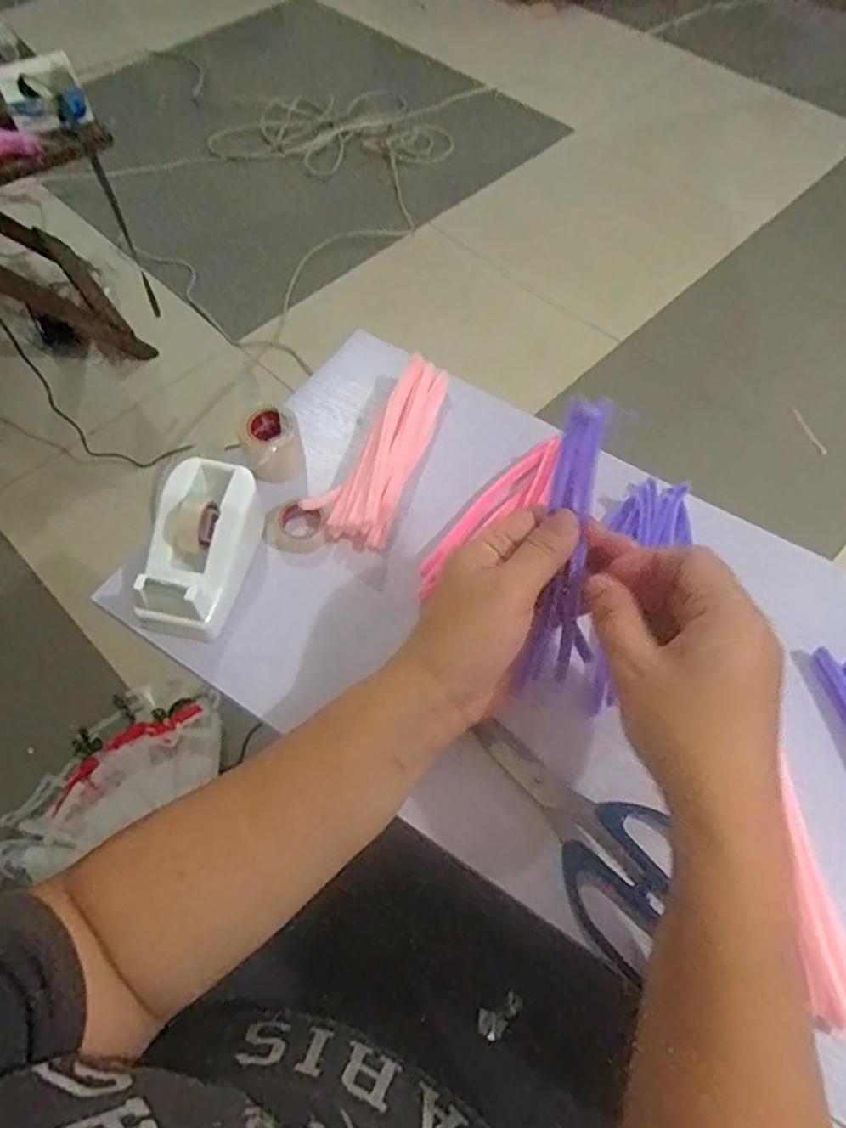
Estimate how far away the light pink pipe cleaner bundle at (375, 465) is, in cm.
44.3
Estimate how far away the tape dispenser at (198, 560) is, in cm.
39.7
